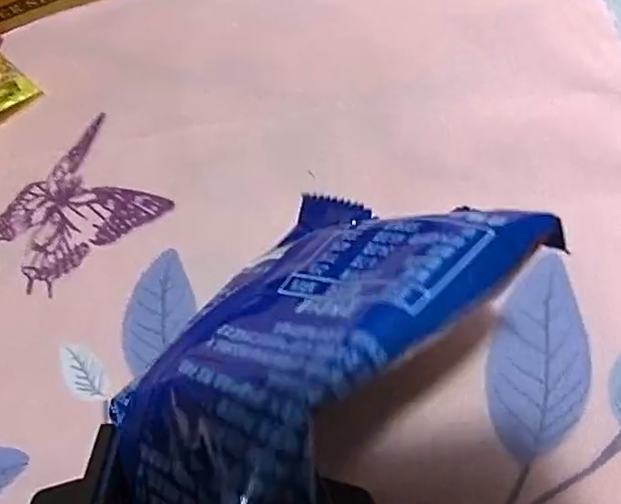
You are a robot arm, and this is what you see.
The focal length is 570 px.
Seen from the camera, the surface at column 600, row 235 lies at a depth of 16 cm.
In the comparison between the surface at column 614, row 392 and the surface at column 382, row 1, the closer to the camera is the surface at column 614, row 392.
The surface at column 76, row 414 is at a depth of 16 cm.
